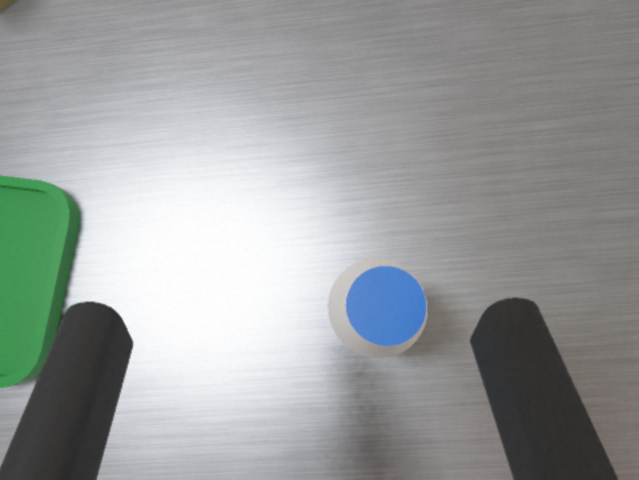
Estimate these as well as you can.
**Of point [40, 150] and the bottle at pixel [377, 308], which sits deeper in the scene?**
Point [40, 150].

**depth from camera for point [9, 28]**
Around 0.361 m.

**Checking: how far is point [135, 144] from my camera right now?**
Around 0.340 m.

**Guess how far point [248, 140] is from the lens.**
Around 0.336 m.

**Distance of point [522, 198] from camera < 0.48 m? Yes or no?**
Yes.

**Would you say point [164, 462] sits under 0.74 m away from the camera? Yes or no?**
Yes.

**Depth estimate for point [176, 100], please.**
Around 0.344 m.

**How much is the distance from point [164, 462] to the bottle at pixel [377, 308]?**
Around 0.218 m.

